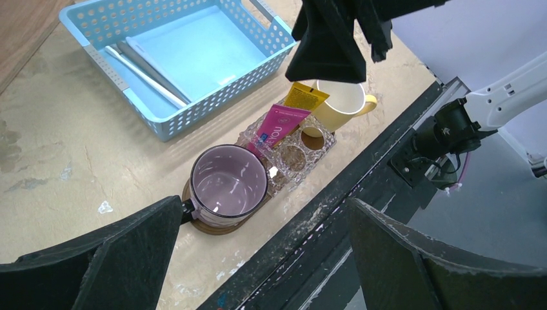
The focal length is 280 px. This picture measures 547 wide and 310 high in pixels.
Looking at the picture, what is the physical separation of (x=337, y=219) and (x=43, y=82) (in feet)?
1.632

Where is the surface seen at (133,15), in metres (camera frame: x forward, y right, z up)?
(0.444, -0.232, 0.226)

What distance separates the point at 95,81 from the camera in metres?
0.428

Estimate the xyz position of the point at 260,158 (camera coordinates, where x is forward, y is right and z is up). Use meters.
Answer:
(0.366, -0.022, -0.003)

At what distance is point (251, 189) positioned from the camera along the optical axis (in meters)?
0.371

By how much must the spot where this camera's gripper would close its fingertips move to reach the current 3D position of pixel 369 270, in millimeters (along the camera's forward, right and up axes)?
(-38, 44, -21)

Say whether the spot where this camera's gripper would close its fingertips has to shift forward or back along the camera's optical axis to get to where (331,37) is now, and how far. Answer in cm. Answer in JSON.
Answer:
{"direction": "forward", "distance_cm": 6.4}

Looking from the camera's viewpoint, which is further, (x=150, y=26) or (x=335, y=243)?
(x=150, y=26)

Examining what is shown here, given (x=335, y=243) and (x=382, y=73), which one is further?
(x=382, y=73)

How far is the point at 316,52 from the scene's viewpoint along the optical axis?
23.1 centimetres

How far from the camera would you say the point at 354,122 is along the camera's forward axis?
569 mm

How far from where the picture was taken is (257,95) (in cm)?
51.6

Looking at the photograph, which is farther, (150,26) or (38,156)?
(150,26)

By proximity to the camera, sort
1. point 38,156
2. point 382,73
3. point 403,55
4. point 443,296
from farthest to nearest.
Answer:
point 403,55 > point 382,73 > point 38,156 > point 443,296

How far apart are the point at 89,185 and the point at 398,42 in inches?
29.89

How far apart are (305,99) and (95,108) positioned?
31.5 centimetres

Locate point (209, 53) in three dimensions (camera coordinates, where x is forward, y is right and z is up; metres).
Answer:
(0.515, -0.126, 0.191)

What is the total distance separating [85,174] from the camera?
1.230ft

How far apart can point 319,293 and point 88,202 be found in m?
0.345

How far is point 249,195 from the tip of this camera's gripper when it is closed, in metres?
0.235

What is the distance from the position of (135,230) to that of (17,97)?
0.436m

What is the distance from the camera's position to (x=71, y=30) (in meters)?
0.358

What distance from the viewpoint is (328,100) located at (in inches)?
16.78

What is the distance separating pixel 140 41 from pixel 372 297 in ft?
1.722

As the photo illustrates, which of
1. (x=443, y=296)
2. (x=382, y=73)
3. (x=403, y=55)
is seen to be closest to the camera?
(x=443, y=296)

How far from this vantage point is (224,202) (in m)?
0.387

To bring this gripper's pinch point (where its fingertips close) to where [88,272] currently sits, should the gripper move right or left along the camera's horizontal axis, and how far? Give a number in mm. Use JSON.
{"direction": "left", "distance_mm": 44}
